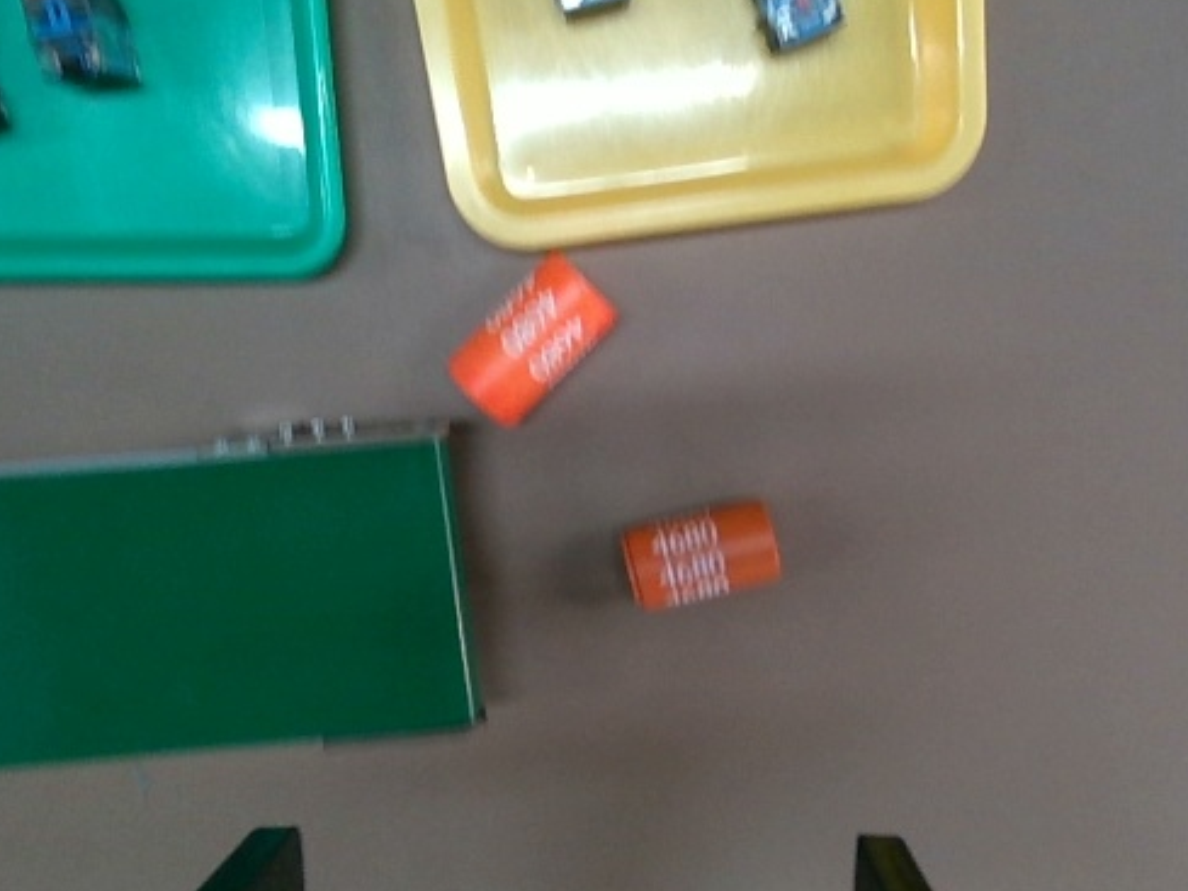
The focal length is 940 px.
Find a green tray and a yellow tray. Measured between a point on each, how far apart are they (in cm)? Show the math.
Green tray: at (202, 171), depth ≈ 46.3 cm
Yellow tray: at (647, 117), depth ≈ 47.3 cm
Gap in the image plane ≈ 22.3 cm
Depth gap = 47.3 − 46.3 = 1.0 cm
Straight-line distance = √(gap in the image plane² + depth gap²) = √(22.3² + 1.0²) = 22.3 cm
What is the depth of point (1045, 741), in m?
0.593
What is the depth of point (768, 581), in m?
0.549
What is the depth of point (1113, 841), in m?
0.619
